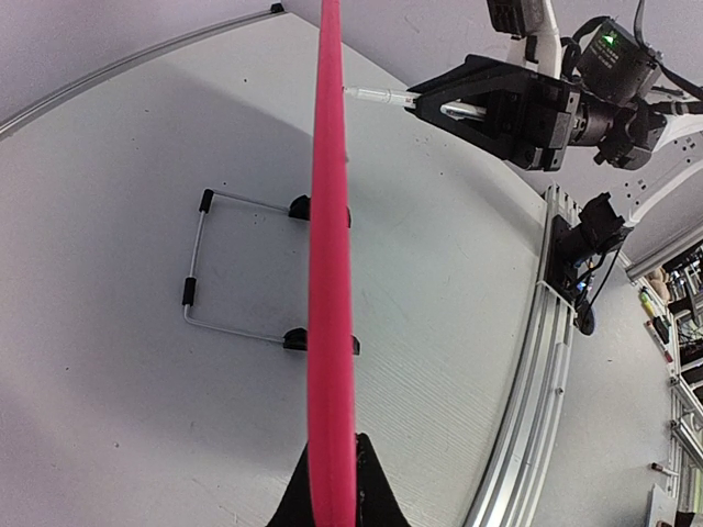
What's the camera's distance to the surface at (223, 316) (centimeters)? 34.3 centimeters.
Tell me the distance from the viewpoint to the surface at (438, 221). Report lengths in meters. 0.530 meters.
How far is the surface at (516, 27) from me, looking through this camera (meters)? 0.201 meters.
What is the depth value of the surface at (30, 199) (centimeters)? 30.8 centimeters.
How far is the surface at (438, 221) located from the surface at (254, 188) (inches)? 10.5 inches.
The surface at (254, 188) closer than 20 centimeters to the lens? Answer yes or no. No.
